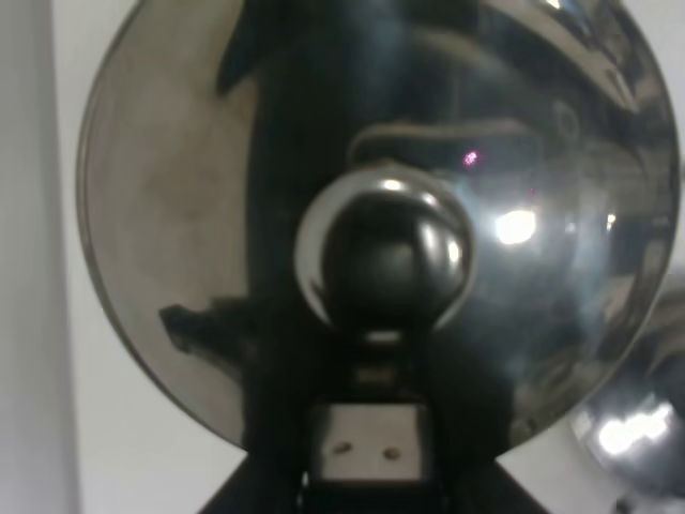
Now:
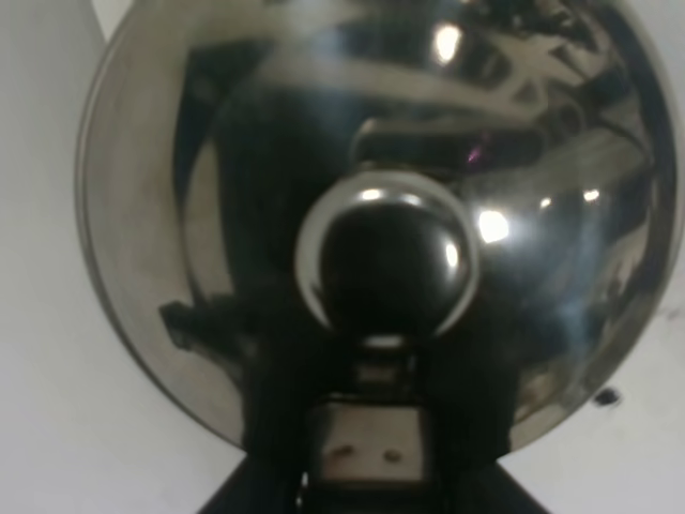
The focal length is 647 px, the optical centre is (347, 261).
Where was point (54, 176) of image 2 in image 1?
out of view
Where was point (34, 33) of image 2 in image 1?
out of view
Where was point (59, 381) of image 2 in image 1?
out of view
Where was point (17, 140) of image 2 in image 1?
out of view
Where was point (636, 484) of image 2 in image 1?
out of view
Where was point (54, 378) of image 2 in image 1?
out of view
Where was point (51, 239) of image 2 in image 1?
out of view
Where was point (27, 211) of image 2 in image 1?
out of view
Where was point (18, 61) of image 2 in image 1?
out of view
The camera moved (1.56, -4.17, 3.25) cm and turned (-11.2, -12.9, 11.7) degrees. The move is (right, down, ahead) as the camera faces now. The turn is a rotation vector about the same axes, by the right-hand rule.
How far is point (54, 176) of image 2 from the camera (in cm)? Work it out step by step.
Match in image 1: out of view, so can't triangulate
Estimated depth ~ 33.6 cm
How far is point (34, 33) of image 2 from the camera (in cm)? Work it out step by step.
Match in image 1: out of view, so can't triangulate
Estimated depth ~ 31.5 cm
